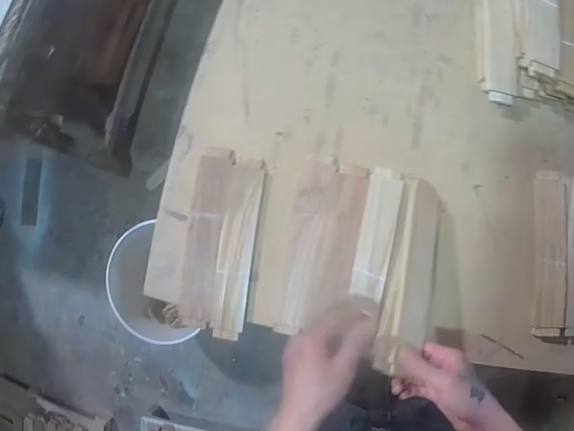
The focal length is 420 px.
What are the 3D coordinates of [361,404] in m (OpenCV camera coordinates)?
(0.116, 0.311, 0.627)

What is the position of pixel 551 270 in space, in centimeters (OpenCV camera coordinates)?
(36.5, 7.4, 49.1)

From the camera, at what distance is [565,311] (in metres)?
0.480

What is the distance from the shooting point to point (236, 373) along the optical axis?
1.300m

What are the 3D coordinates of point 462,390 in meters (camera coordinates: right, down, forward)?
(0.180, 0.183, 0.380)

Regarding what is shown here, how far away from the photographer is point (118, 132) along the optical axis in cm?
130.7

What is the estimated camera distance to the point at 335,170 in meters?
0.539

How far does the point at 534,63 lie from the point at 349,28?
0.269m

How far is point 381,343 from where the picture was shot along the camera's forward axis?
16.92 inches

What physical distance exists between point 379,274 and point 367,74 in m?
0.273

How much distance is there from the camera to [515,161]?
1.730 ft

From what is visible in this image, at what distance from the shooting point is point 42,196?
1.409 m

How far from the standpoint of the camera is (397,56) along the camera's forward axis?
1.793ft

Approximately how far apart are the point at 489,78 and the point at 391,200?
23.4 cm

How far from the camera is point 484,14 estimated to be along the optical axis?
529mm

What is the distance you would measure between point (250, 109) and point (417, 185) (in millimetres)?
244
